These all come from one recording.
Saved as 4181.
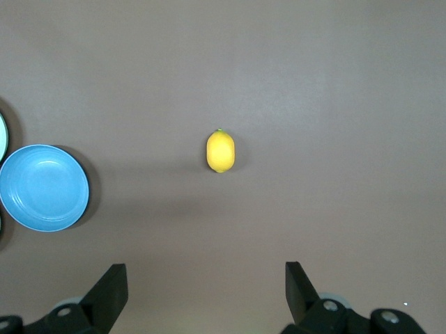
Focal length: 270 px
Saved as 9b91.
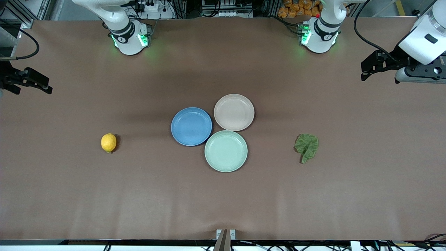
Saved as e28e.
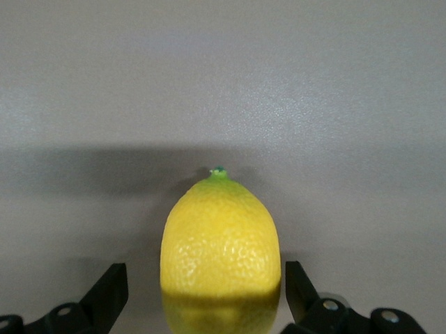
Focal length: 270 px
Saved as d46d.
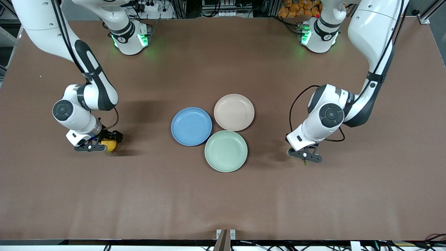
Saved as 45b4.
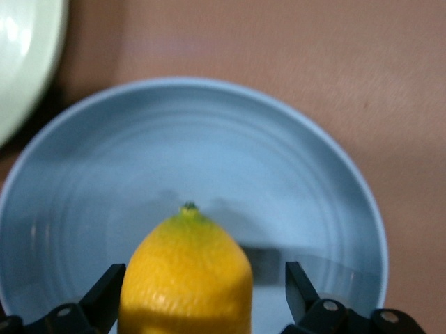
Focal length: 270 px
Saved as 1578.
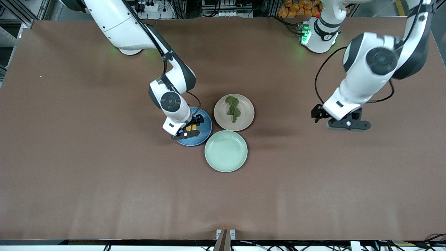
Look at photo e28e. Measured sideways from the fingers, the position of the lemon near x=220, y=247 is 0.9cm to the right.
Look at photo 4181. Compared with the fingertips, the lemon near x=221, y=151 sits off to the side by 0.8cm to the right.
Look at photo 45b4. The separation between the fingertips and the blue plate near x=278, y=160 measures 8.0cm.
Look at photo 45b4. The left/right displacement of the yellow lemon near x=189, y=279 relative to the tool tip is 0.4cm to the left.
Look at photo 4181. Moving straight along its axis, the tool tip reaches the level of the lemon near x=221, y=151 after 39.3cm.
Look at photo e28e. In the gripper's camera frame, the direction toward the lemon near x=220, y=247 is up.
